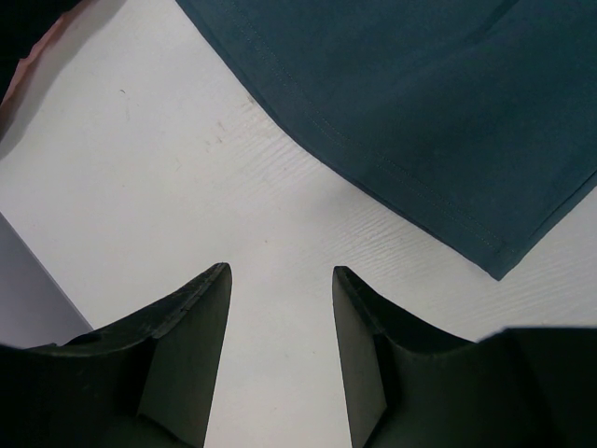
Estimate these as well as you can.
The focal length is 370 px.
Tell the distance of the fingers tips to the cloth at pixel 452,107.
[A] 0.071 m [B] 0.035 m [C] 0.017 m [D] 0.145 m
D

